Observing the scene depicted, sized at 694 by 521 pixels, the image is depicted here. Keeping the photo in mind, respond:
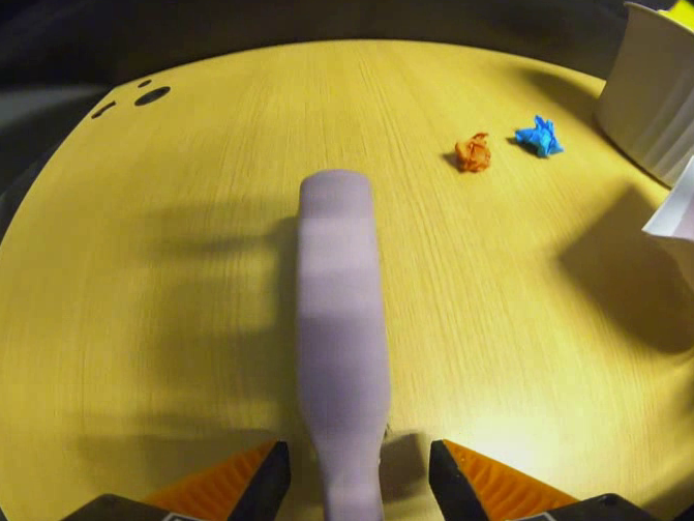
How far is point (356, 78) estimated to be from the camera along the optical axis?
11.63 inches

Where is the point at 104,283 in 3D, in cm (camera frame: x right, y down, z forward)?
(-16.8, 1.1, 18.4)

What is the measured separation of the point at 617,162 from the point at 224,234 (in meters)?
0.372

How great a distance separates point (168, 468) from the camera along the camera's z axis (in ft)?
0.406

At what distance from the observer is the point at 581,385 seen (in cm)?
13.9

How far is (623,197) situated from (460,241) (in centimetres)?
19.0

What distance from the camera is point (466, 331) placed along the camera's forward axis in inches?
6.31

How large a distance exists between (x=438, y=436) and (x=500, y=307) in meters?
0.086

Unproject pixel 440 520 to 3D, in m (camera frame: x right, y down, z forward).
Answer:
(0.045, 0.140, 0.107)

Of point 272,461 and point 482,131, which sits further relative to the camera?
point 482,131

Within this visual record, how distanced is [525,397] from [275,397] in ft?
0.425

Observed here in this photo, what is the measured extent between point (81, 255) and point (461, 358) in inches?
10.95

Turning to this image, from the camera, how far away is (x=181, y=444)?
132mm

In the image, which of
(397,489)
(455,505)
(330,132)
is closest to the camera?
(455,505)

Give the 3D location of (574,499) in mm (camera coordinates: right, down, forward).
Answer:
(73, 83, 58)

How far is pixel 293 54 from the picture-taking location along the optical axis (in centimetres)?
33.9

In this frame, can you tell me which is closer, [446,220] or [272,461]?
[272,461]

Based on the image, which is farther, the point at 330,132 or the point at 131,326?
the point at 330,132

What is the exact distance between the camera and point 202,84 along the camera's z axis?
0.310 metres

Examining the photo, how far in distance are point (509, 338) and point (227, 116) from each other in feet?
0.986

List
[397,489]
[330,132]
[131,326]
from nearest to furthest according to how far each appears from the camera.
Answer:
1. [397,489]
2. [131,326]
3. [330,132]

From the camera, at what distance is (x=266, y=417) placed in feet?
0.461

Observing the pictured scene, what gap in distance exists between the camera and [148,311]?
173mm
